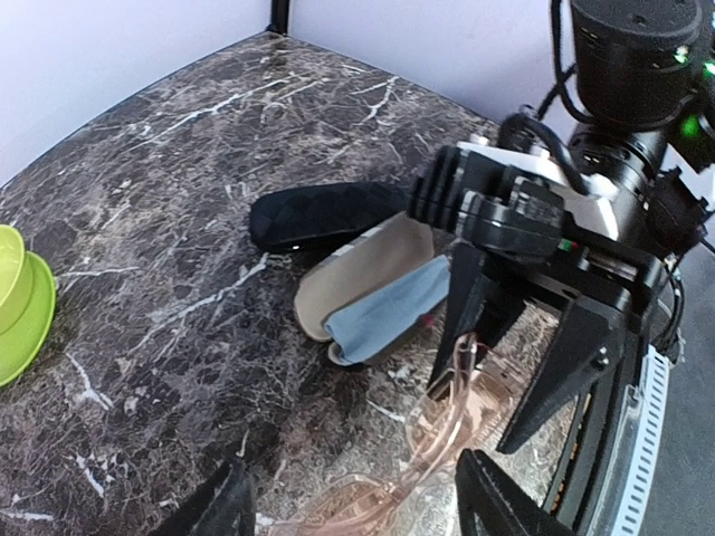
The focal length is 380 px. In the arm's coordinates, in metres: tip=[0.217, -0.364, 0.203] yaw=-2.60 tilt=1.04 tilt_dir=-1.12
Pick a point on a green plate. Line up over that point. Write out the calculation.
Green plate: at (20, 343)
Going straight down, the gripper lands at: (317, 494)
Error right in the picture ~ -0.283 m
Error up in the picture ~ 0.087 m
Picture right, in the arm's axes = (cos(yaw), sin(yaw)) = (cos(-2.60), sin(-2.60)) = (-0.857, -0.516)
Picture up, in the arm's axes = (-sin(yaw), cos(yaw)) = (0.516, -0.857)
Move = error right * picture right + error up * picture up = -0.283 * (-0.857, -0.516) + 0.087 * (0.516, -0.857) = (0.287, 0.071) m
New position = tip + move = (0.217, -0.364) + (0.287, 0.071) = (0.504, -0.293) m
Distance to move = sqrt(0.287**2 + 0.071**2) = 0.296 m
Already lined up (within 0.02 m)? 0.296 >= 0.02, so no
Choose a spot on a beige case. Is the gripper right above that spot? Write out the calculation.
Beige case: at (391, 250)
Going straight down, the gripper lands at: (317, 494)
Error right in the picture ~ 0.057 m
Error up in the picture ~ 0.201 m
Picture right, in the arm's axes = (cos(yaw), sin(yaw)) = (cos(-2.60), sin(-2.60)) = (-0.857, -0.516)
Picture up, in the arm's axes = (-sin(yaw), cos(yaw)) = (0.516, -0.857)
Move = error right * picture right + error up * picture up = 0.057 * (-0.857, -0.516) + 0.201 * (0.516, -0.857) = (0.055, -0.202) m
New position = tip + move = (0.217, -0.364) + (0.055, -0.202) = (0.272, -0.566) m
Distance to move = sqrt(0.055**2 + (-0.202)**2) = 0.209 m
Lined up (within 0.02 m)? 0.209 >= 0.02, so no
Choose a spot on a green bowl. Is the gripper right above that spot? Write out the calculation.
Green bowl: at (16, 278)
Going straight down, the gripper lands at: (317, 494)
Error right in the picture ~ -0.270 m
Error up in the picture ~ 0.126 m
Picture right, in the arm's axes = (cos(yaw), sin(yaw)) = (cos(-2.60), sin(-2.60)) = (-0.857, -0.516)
Picture up, in the arm's axes = (-sin(yaw), cos(yaw)) = (0.516, -0.857)
Move = error right * picture right + error up * picture up = -0.270 * (-0.857, -0.516) + 0.126 * (0.516, -0.857) = (0.296, 0.031) m
New position = tip + move = (0.217, -0.364) + (0.296, 0.031) = (0.513, -0.333) m
Distance to move = sqrt(0.296**2 + 0.031**2) = 0.298 m
Lined up (within 0.02 m)? 0.298 >= 0.02, so no
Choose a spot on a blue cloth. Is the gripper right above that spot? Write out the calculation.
Blue cloth: at (369, 324)
Going straight down, the gripper lands at: (317, 494)
Error right in the picture ~ 0.038 m
Error up in the picture ~ 0.136 m
Picture right, in the arm's axes = (cos(yaw), sin(yaw)) = (cos(-2.60), sin(-2.60)) = (-0.857, -0.516)
Picture up, in the arm's axes = (-sin(yaw), cos(yaw)) = (0.516, -0.857)
Move = error right * picture right + error up * picture up = 0.038 * (-0.857, -0.516) + 0.136 * (0.516, -0.857) = (0.038, -0.136) m
New position = tip + move = (0.217, -0.364) + (0.038, -0.136) = (0.255, -0.500) m
Distance to move = sqrt(0.038**2 + (-0.136)**2) = 0.141 m
Lined up (within 0.02 m)? 0.141 >= 0.02, so no
